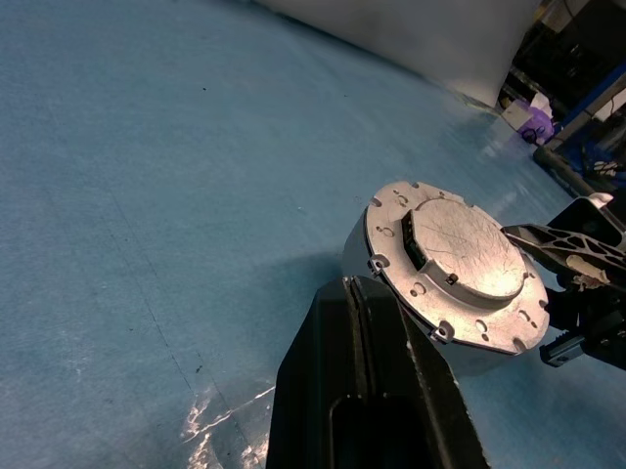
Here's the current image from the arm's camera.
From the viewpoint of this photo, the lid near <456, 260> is 0.146 meters away.
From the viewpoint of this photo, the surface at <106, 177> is 0.174 meters away.
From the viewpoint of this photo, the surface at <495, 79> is 0.870 meters away.
